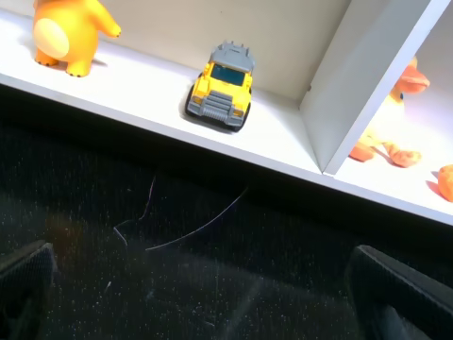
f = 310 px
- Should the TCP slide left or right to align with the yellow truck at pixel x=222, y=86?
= right
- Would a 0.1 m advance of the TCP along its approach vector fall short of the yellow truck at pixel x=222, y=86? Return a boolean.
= True
